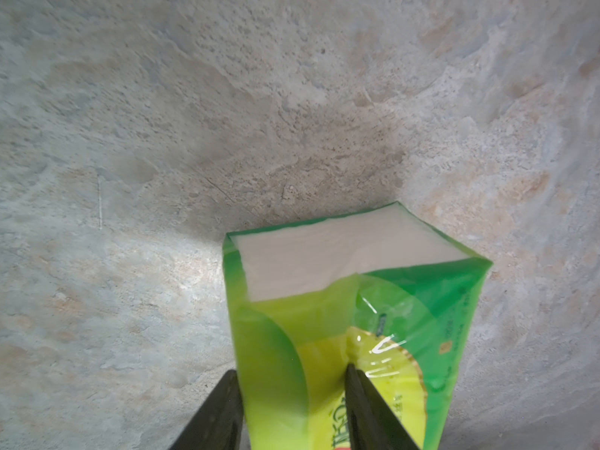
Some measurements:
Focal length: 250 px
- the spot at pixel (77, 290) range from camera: 120 mm
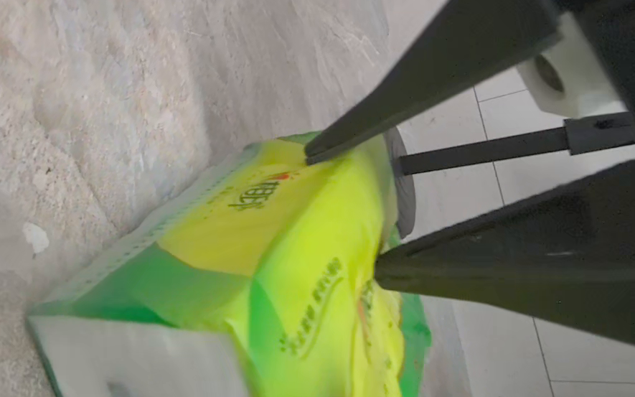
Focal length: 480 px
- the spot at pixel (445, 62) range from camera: 136 mm
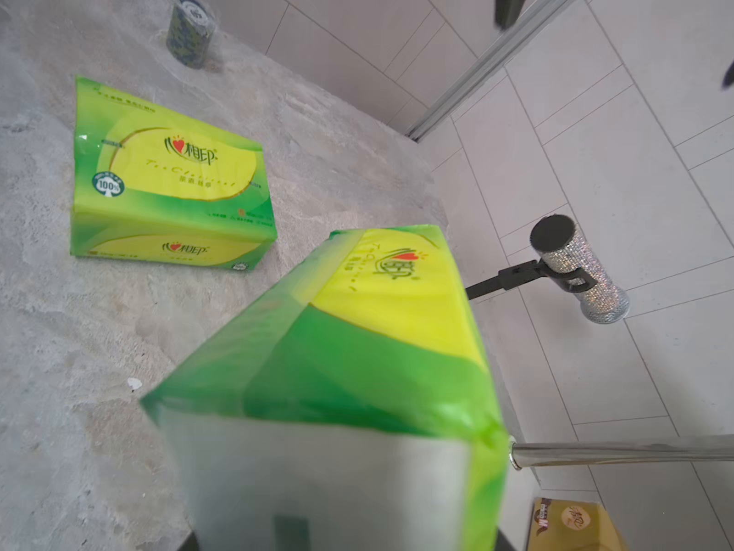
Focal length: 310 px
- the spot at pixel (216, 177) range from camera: 244 mm
